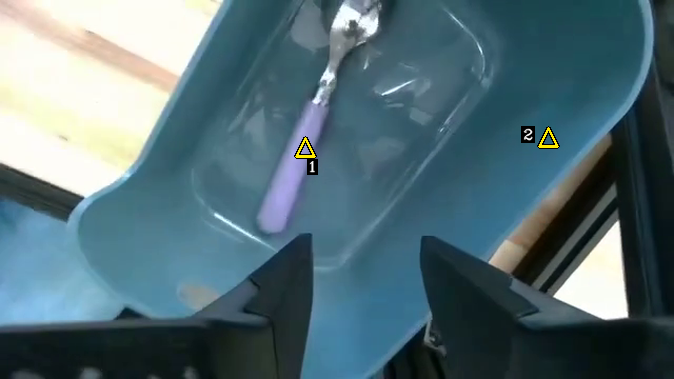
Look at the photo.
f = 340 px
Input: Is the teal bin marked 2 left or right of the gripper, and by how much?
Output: right: 76 millimeters
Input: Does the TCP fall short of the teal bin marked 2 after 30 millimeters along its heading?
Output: yes
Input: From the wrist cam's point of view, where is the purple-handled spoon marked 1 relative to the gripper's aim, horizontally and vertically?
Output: left: 32 millimeters / up: 9 millimeters
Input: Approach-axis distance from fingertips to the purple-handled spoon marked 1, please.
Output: roughly 97 millimeters
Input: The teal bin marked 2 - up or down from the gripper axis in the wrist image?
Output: up
